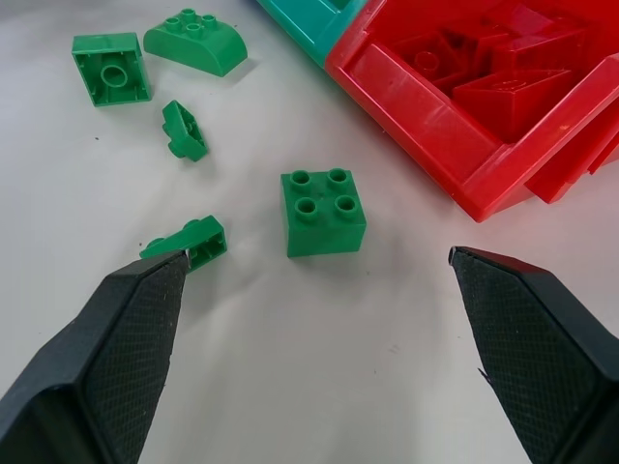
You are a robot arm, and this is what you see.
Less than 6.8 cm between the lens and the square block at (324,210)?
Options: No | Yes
No
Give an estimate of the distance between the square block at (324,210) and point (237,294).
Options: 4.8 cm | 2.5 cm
4.8 cm
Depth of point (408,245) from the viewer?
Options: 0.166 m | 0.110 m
0.166 m
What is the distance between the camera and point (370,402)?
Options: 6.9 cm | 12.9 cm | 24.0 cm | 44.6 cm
12.9 cm
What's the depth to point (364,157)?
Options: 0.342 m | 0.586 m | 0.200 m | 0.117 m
0.200 m
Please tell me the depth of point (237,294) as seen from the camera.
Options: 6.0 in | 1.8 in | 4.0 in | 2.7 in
6.0 in
